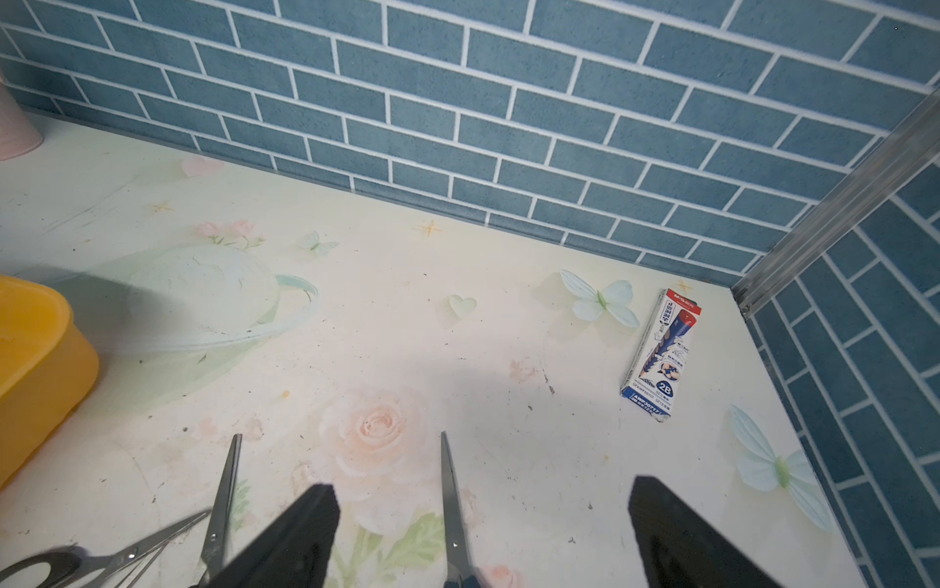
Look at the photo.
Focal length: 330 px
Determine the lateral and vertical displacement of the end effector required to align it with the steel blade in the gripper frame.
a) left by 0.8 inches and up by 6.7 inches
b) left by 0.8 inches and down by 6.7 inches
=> b
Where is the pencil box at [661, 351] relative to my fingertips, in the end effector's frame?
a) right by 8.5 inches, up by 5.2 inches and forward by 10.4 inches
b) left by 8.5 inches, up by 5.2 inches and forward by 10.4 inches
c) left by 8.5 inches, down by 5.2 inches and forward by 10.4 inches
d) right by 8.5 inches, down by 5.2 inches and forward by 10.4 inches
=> d
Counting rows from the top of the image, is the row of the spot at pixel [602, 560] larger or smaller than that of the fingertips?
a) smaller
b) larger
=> b
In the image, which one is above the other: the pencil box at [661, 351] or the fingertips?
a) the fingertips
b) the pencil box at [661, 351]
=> b
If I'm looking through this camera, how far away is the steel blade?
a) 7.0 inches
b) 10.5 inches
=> b
